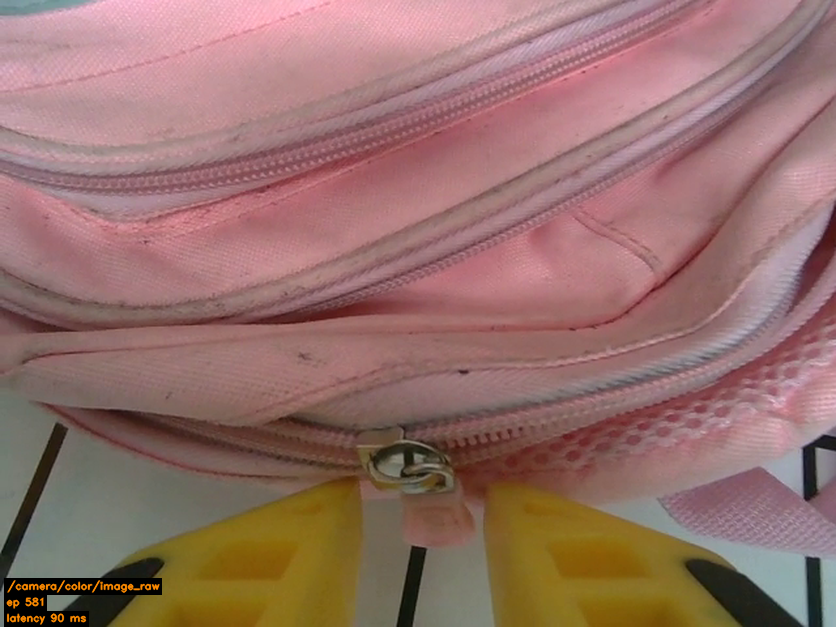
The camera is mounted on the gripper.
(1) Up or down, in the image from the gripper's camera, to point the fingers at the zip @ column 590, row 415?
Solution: up
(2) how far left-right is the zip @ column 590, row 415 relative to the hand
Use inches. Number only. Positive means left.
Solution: -1.1
